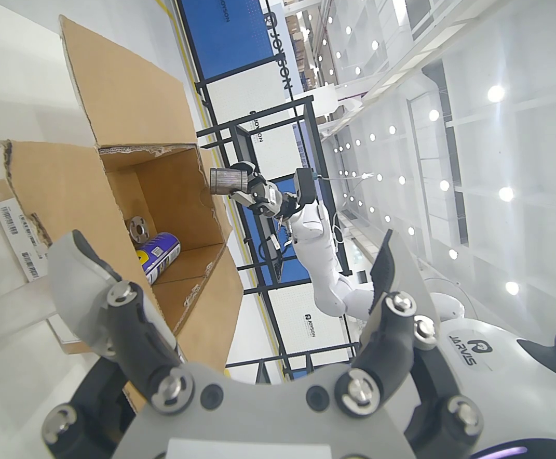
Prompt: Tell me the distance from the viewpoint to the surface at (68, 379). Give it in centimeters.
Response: around 29.6 centimeters

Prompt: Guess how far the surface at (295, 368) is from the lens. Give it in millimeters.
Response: around 3689 millimeters

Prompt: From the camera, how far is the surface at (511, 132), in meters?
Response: around 3.516 meters

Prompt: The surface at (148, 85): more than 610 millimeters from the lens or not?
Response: no

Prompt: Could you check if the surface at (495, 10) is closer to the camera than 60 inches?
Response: no

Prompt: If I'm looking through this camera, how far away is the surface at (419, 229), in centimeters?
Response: around 543.9 centimeters

